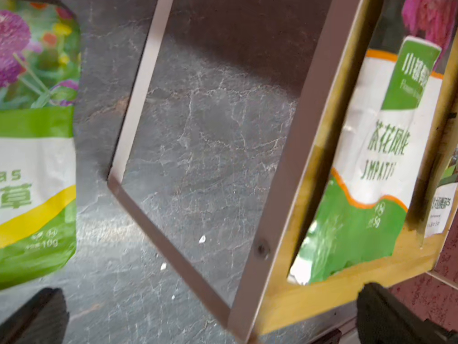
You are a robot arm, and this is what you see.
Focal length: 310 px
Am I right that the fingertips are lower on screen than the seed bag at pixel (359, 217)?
Yes.
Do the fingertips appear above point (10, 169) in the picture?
No.
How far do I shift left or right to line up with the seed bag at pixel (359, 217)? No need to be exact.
Right: 7 centimetres.
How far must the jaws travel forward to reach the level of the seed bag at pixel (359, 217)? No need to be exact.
5 centimetres.
